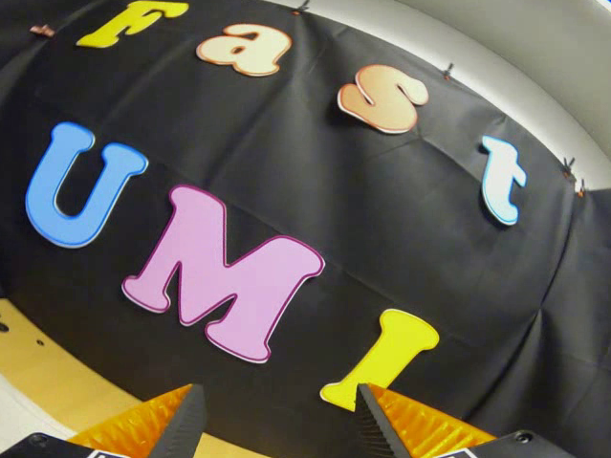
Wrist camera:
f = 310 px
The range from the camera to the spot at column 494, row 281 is 59 cm.
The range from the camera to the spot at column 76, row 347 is 52 cm.
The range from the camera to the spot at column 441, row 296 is 58 cm.
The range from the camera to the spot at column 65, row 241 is 52 cm.
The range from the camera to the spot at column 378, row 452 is 8 cm.
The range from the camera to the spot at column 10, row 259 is 50 cm.
